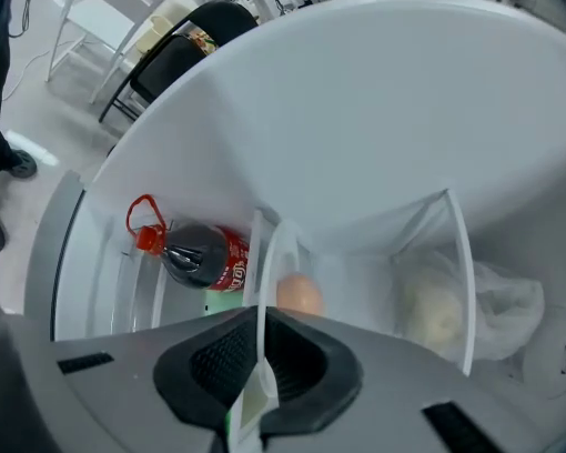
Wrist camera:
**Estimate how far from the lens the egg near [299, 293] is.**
Approx. 5.3in

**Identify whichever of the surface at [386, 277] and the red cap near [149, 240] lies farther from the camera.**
The surface at [386, 277]

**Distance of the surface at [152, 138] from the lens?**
Approx. 3.7in

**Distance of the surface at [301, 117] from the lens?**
Approx. 3.3in

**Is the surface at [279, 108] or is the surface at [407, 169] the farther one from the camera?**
The surface at [407, 169]

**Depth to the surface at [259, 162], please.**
Approx. 4.8in

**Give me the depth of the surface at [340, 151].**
Approx. 4.1in

